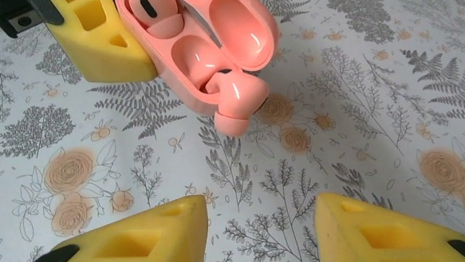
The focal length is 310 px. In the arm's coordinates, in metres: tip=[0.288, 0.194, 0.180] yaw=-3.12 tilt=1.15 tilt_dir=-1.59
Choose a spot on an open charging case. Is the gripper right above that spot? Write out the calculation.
Open charging case: pixel (195, 54)
Going straight down, the gripper lands: below the picture
Error right in the picture ~ -0.025 m
Error up in the picture ~ 0.053 m
Picture right, in the arm's axes = (cos(yaw), sin(yaw)) = (cos(-3.12), sin(-3.12)) = (-1.000, -0.022)
Picture up, in the arm's axes = (-sin(yaw), cos(yaw)) = (0.022, -1.000)
Move = error right * picture right + error up * picture up = -0.025 * (-1.000, -0.022) + 0.053 * (0.022, -1.000) = (0.026, -0.052) m
New position = tip + move = (0.288, 0.194) + (0.026, -0.052) = (0.314, 0.142) m
Length of the move = sqrt(0.026**2 + (-0.052)**2) = 0.058 m
Lined up (within 0.02 m)? 0.058 >= 0.02, so no
